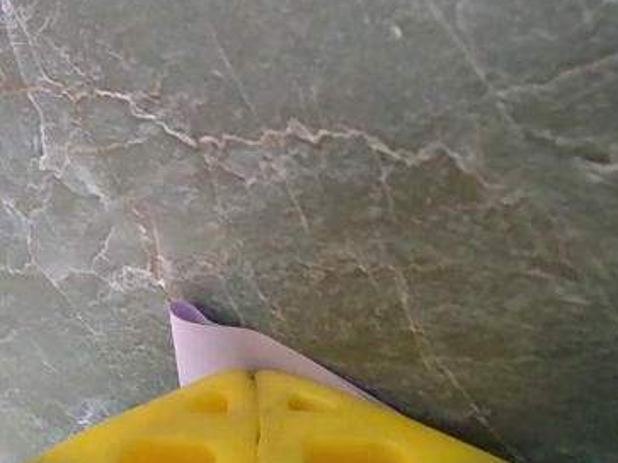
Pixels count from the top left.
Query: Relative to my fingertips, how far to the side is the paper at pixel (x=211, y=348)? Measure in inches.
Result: left by 0.3
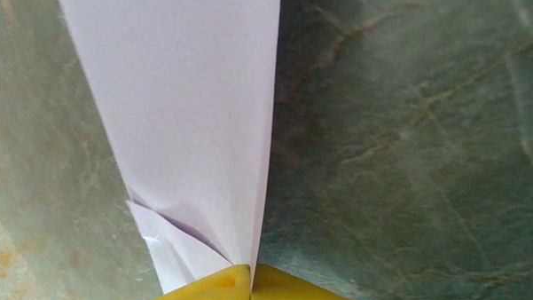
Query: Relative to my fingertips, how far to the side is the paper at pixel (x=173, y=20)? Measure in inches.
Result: left by 0.8
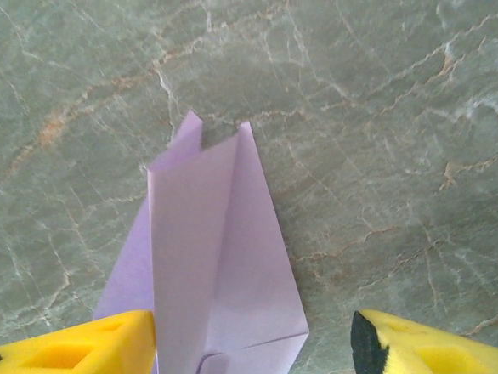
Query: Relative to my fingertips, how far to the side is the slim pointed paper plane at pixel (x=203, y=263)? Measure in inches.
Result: left by 0.8
